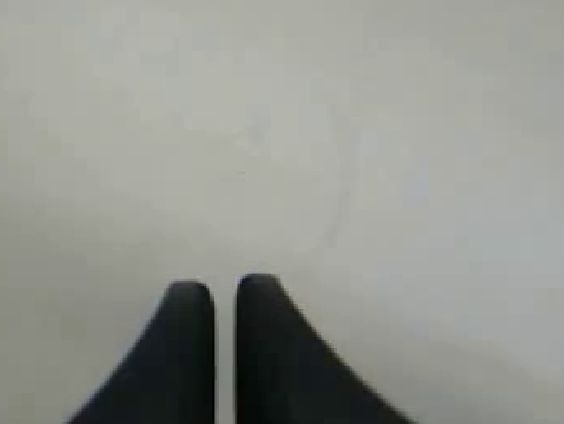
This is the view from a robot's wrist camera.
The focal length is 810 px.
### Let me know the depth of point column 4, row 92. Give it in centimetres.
It's roughly 27.2 cm from the lens.

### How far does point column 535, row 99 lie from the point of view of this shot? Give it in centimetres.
Point column 535, row 99 sits about 25.8 cm away.

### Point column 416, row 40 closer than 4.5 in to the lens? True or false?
false

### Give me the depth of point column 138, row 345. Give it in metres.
Depth: 0.093 m.

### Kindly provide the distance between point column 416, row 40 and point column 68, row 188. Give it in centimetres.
Estimated: 12.4 cm.

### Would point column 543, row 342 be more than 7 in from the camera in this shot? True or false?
true

